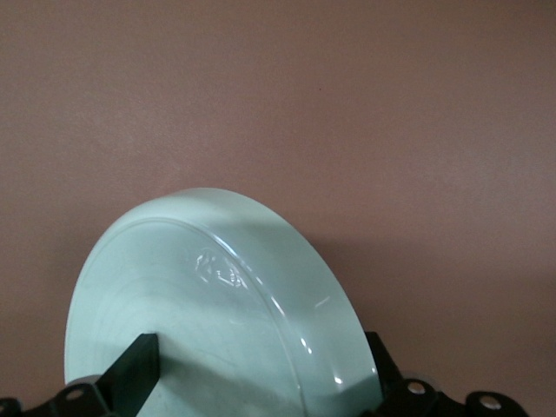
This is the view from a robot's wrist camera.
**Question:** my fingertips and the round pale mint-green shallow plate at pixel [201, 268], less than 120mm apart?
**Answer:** yes

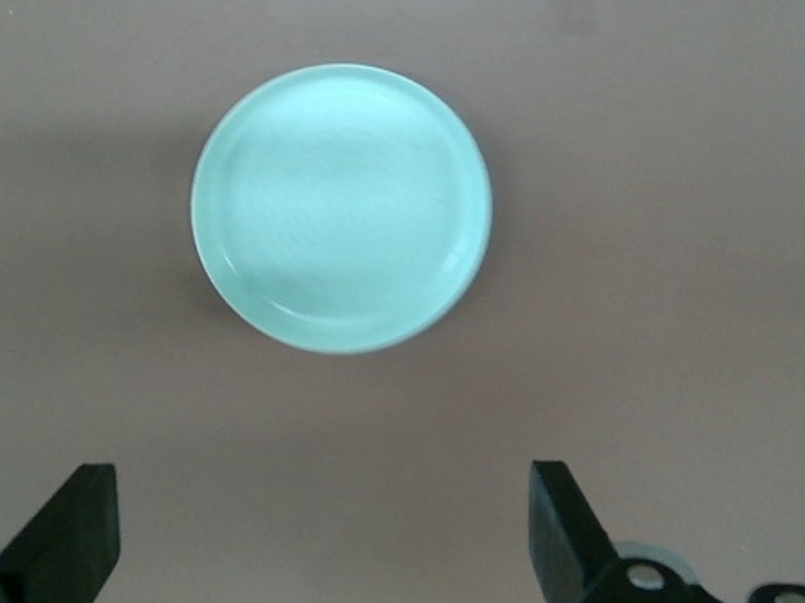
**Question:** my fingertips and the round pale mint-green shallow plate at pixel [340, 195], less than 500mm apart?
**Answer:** yes

